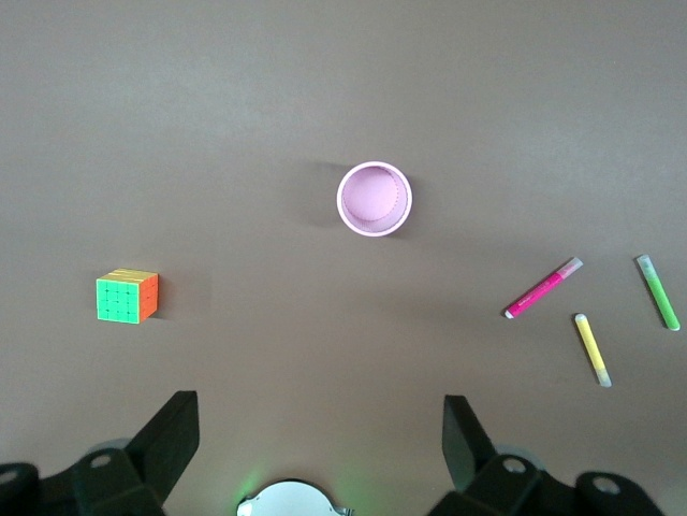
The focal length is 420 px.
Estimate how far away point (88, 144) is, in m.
0.58
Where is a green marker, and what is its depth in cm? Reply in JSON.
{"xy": [649, 273], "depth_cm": 61.4}
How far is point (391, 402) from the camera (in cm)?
67.5
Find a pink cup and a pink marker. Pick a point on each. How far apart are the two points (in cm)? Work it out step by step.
Pink cup: at (373, 196), depth ≈ 59.4 cm
Pink marker: at (554, 280), depth ≈ 62.2 cm
Difference in the image plane ≈ 30.0 cm
Depth difference = 62.2 - 59.4 = 2.8 cm
Distance = sqrt(difference in the image plane^2 + depth difference^2) = sqrt(30.0^2 + 2.8^2) = 30.1 cm
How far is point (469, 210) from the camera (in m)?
0.60
